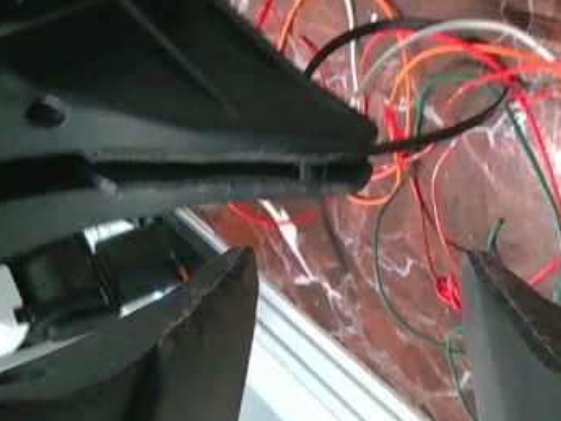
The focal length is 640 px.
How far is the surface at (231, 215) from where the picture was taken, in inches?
Close to 18.4 inches.

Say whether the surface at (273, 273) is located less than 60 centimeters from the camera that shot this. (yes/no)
Yes.

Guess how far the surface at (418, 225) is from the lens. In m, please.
Looks like 0.280 meters.

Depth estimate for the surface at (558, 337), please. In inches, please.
It's about 3.4 inches away.

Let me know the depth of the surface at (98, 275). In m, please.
It's roughly 0.531 meters from the lens.

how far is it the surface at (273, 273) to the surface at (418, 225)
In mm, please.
173 millimeters or so.

